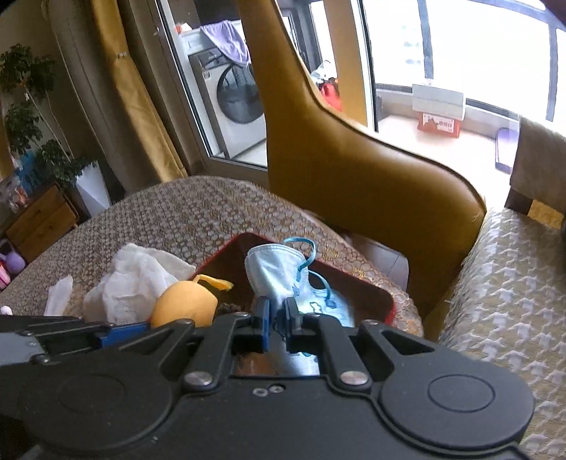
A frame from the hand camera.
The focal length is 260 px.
Q1. Can you tell how far the spot at pixel (x=177, y=182) is from the camera?
[A] 30.4 cm
[B] 16.2 cm
[C] 57.1 cm
A1. [C]

Q2. Depth ordering question: the spot at pixel (x=199, y=203) in front of the spot at pixel (x=227, y=128) relative to the camera?
[A] Yes
[B] No
A2. [A]

Q3. I'm wondering how far the spot at pixel (x=199, y=203) is from the spot at pixel (x=156, y=228).
[A] 73.4 cm
[B] 9.2 cm
[C] 36.8 cm
[D] 18.4 cm
A3. [B]

Q4. Which of these is closer to the viewer: the spot at pixel (x=283, y=82) or the spot at pixel (x=156, y=228)?
[A] the spot at pixel (x=283, y=82)
[B] the spot at pixel (x=156, y=228)
A4. [B]

